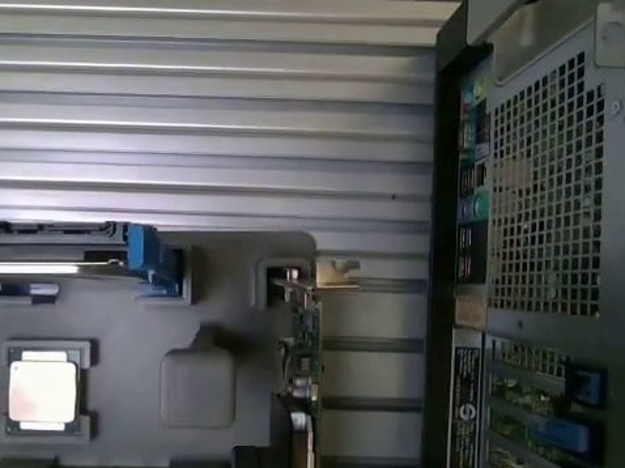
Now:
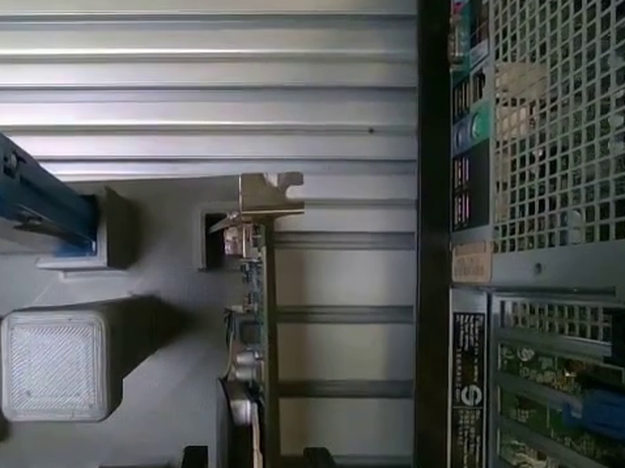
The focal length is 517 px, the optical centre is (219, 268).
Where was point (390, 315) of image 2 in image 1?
[405, 346]
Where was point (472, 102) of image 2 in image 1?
[476, 186]
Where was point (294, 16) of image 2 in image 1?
[335, 102]
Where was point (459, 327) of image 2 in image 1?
[459, 358]
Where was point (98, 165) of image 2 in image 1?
[173, 217]
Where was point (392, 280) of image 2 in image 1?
[407, 318]
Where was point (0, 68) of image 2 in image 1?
[95, 135]
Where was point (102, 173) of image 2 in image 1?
[176, 224]
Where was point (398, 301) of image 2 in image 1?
[411, 335]
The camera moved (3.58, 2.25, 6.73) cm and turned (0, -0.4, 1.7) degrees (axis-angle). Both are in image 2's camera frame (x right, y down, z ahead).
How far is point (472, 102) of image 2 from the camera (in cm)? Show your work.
Same point in image 1: (476, 186)
Lens distortion: small
Corrected for the turn = (476, 186) rotated by (0, 0.4, -1.7) degrees = (478, 178)
Shift in y = 178 - 102 = 76 px
Pixels from centre = 178 - 268 = -90 px
Depth = (focal length · move down - pixels from centre · move ahead) / shift = (517 · 2.25 - (-90) · 6.73) / 76 = (1163.25 - (-605.7)) / 76 = 1768.95 / 76 = 23.3 cm
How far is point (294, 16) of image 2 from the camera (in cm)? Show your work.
Same point in image 1: (335, 102)
Lens distortion: small
Corrected for the turn = (335, 102) rotated by (0, 0.4, -1.7) degrees = (334, 98)
Shift in y = 98 - 16 = 82 px
Pixels from centre = 98 - 268 = -170 px
Depth = (focal length · move down - pixels from centre · move ahead) / shift = (517 · 2.25 - (-170) · 6.73) / 82 = (1163.25 - (-1144.1)) / 82 = 2307.35 / 82 = 28.1 cm
